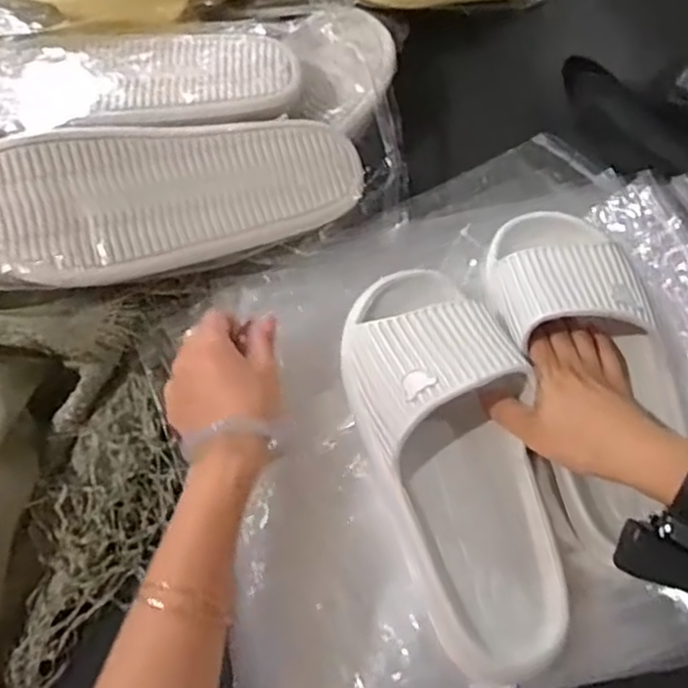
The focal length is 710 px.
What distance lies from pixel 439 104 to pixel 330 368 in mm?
319

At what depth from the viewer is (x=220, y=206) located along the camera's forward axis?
21.61 inches

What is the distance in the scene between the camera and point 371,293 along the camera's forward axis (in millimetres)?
527

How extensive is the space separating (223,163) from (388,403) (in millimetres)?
233

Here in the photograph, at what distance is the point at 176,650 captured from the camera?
0.370 m

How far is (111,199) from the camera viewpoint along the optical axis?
1.733 ft

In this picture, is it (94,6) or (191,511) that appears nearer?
(191,511)

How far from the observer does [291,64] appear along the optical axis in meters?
0.585

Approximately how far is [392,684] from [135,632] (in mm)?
156

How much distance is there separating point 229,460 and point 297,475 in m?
0.090

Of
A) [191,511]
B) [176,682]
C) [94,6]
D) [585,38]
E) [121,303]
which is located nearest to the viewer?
[176,682]

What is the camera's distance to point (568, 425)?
0.436 m

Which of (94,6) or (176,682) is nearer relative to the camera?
(176,682)

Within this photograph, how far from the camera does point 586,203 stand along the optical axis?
1.938ft

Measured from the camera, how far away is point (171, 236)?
1.758 feet

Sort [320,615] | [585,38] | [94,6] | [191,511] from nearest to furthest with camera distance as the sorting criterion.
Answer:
1. [191,511]
2. [320,615]
3. [94,6]
4. [585,38]

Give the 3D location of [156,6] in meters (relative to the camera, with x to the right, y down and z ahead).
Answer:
(-0.162, -0.294, 0.618)

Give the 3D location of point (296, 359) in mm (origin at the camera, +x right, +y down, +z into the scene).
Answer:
(-35, 11, 542)

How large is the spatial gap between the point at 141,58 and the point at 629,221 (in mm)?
420

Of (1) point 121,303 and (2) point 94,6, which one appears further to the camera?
(2) point 94,6

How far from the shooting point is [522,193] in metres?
0.606

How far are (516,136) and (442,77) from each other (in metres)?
0.109

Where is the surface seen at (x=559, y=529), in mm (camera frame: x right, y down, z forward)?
(146, 125, 475)
